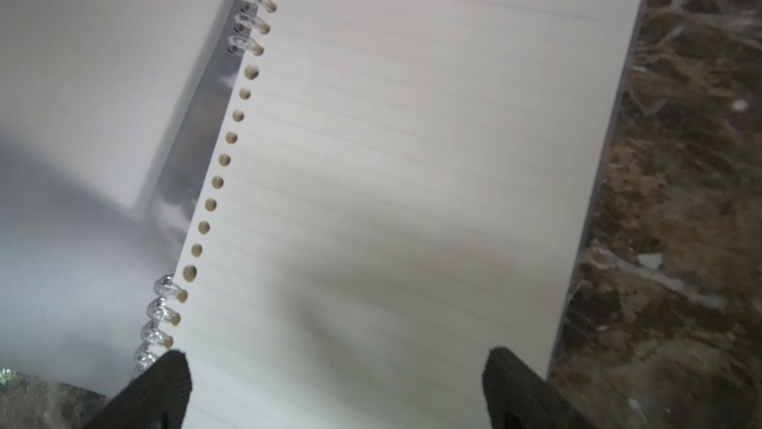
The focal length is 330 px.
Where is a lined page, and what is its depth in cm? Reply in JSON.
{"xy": [385, 233], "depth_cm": 13.0}
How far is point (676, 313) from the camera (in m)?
0.111
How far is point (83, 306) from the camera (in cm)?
15.6
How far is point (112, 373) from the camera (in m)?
0.152
